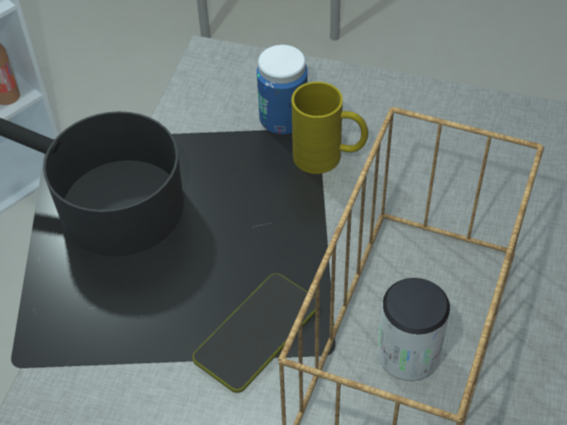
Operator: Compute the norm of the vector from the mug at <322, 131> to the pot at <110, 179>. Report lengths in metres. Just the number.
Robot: 0.30
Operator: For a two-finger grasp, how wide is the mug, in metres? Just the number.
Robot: 0.10
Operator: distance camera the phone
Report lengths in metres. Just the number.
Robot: 1.16
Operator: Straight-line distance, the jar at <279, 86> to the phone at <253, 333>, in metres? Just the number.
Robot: 0.35
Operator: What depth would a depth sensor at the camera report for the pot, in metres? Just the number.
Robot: 1.32
